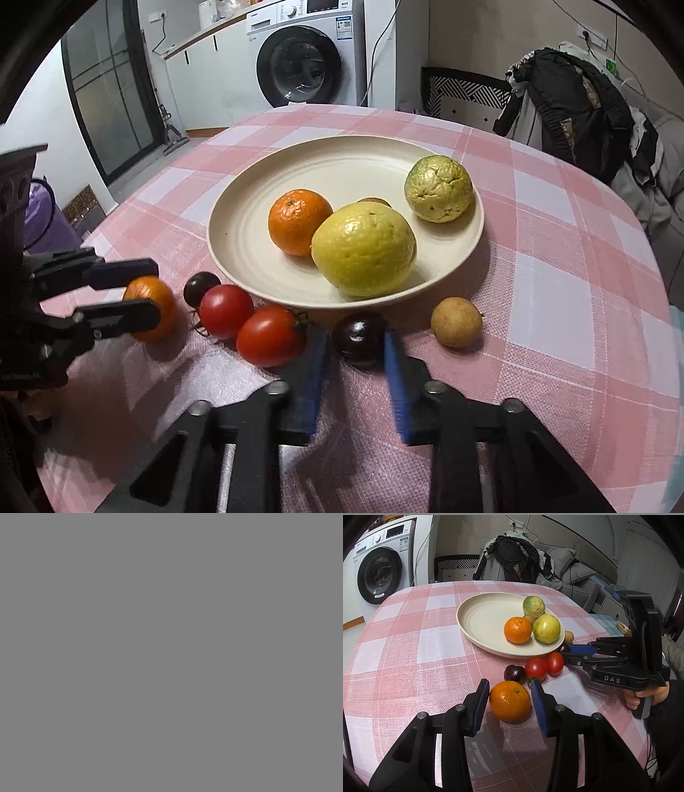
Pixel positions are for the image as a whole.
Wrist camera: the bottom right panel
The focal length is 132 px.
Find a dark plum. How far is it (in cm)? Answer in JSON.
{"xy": [514, 673], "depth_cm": 14.9}
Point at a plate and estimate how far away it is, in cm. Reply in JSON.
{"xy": [479, 617], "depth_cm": 24.2}
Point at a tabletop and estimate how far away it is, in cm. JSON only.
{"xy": [407, 647], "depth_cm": 16.1}
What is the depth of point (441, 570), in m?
1.14
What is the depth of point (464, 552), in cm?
112.8
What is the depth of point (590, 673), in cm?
13.6
